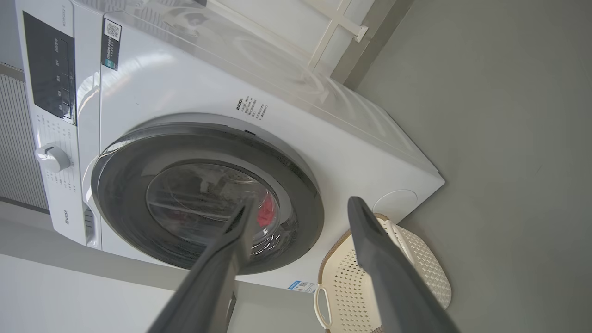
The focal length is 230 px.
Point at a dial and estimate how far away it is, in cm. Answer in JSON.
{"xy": [53, 157], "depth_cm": 41.8}
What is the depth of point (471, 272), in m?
0.43
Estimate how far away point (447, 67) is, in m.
0.66
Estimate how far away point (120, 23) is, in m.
0.31
